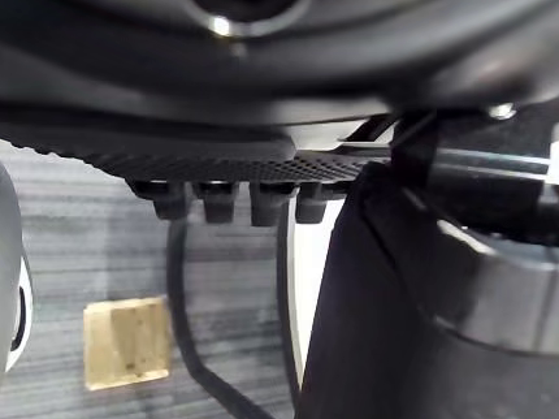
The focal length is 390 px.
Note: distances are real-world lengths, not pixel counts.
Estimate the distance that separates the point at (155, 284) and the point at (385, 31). 58.7 cm.
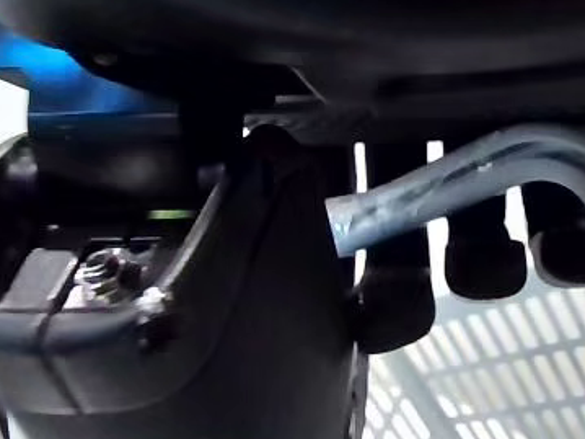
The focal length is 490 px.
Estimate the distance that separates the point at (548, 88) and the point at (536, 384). 30.1 cm.
